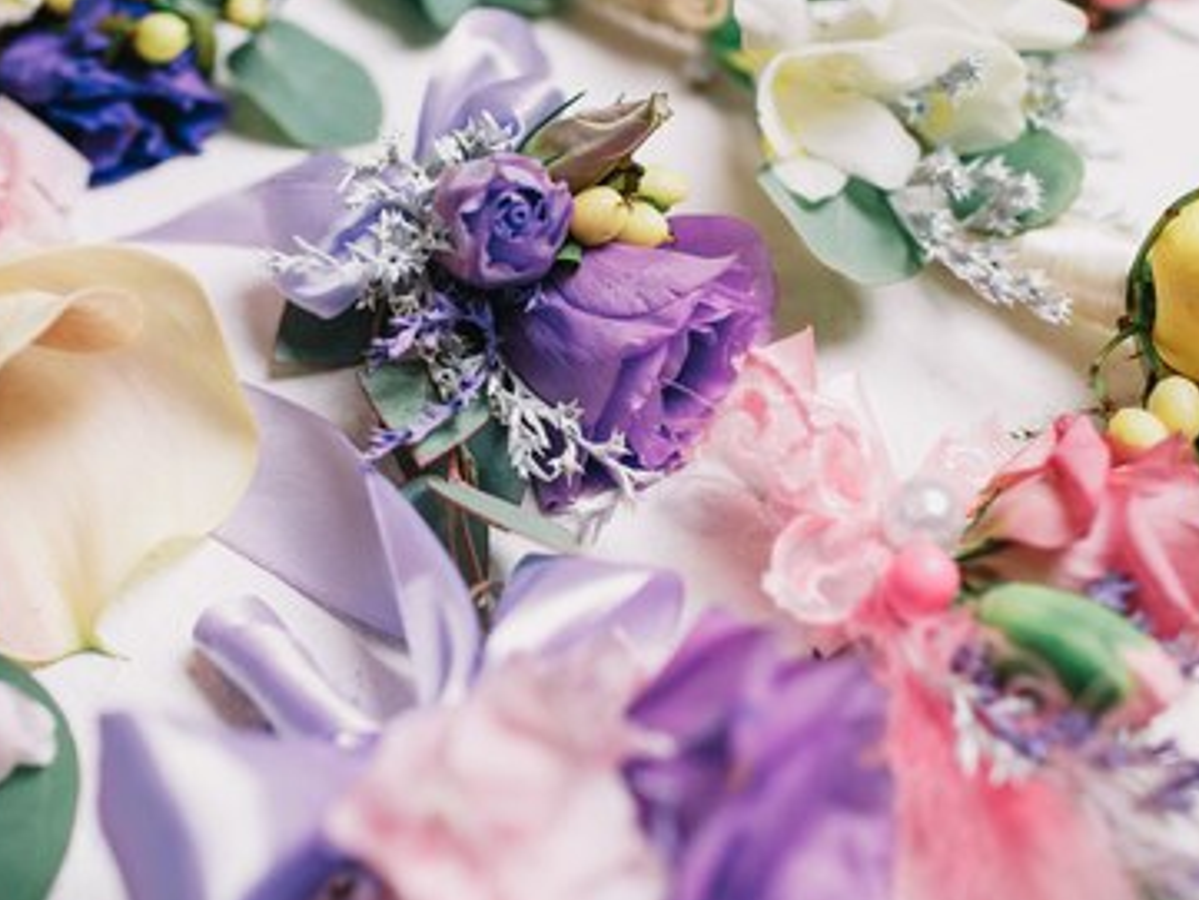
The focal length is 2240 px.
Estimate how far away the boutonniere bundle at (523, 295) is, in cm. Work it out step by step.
Edge pixels: (306, 168), (609, 509)
Actual size ≈ 8.2 cm
Size in the image = sqrt((609 - 306)^2 + (509 - 168)^2) = 456 px
Depth = focal length * actual size / size in the image = 2240 * 8.2 / 456 = 40.3 cm
